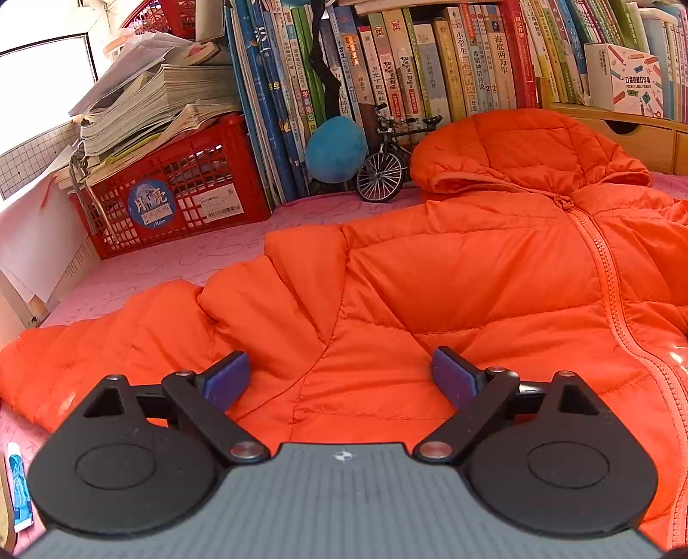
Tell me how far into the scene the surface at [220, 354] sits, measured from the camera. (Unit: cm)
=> Approximately 15.3cm
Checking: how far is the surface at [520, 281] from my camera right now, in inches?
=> Approximately 5.8in
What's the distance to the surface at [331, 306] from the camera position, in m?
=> Approximately 0.170m
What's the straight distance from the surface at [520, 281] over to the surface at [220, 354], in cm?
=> Approximately 15.8cm
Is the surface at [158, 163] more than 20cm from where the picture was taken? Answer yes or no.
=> Yes
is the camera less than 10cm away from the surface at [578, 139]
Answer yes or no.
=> No
